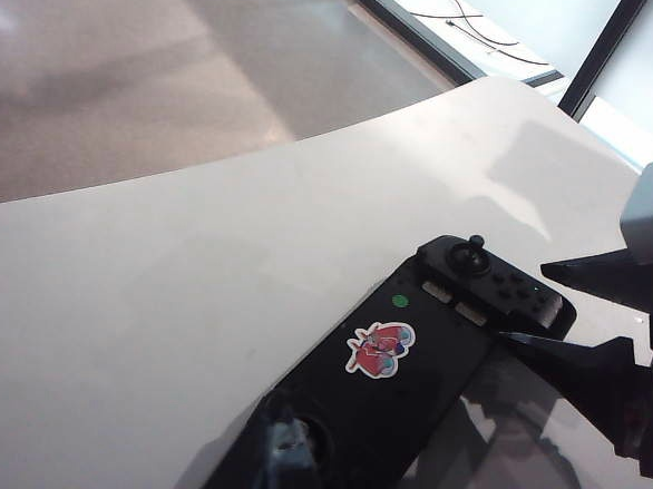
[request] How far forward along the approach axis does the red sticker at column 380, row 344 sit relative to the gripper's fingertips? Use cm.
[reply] 16.5 centimeters
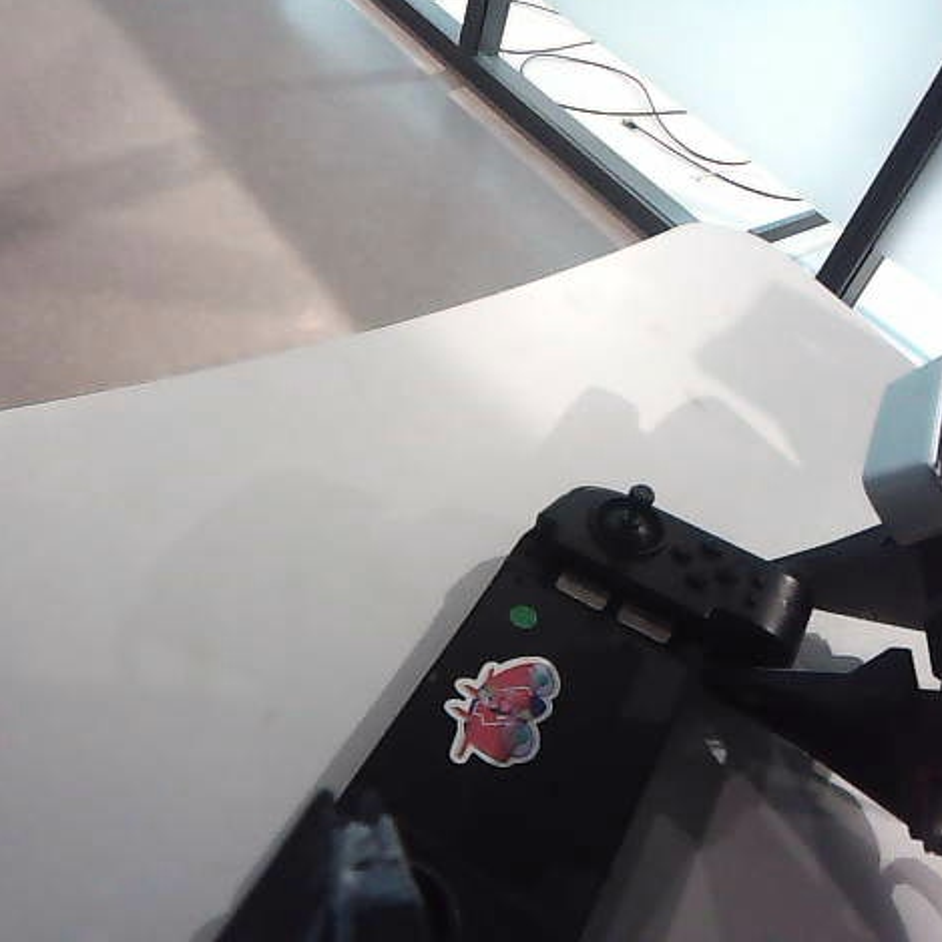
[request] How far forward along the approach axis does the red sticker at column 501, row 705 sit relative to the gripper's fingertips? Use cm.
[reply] 16.2 centimeters
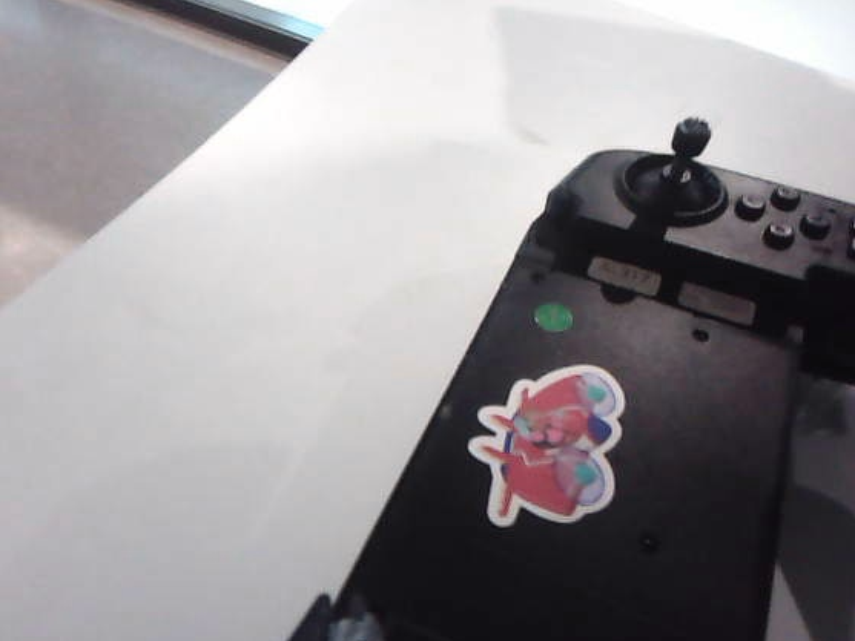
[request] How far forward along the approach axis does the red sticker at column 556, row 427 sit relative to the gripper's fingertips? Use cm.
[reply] 7.1 centimeters
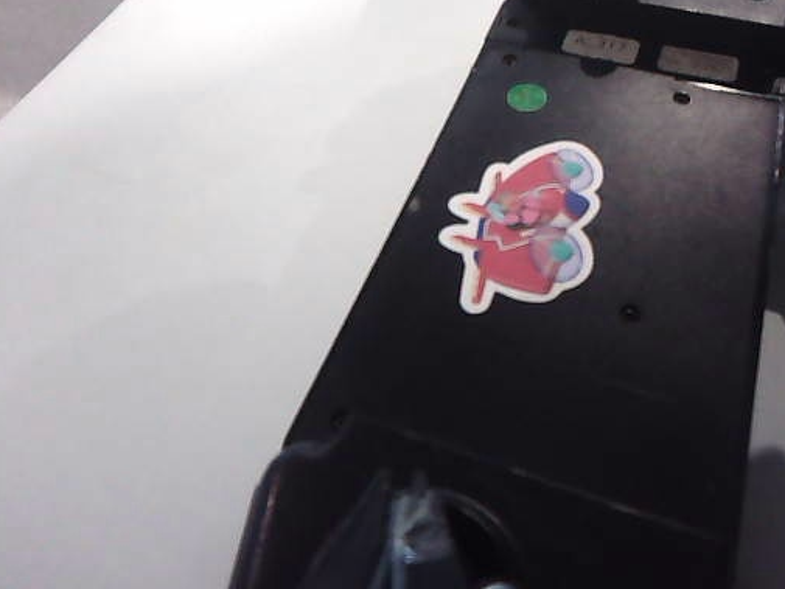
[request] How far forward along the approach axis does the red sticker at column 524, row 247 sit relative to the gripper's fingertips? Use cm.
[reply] 6.4 centimeters
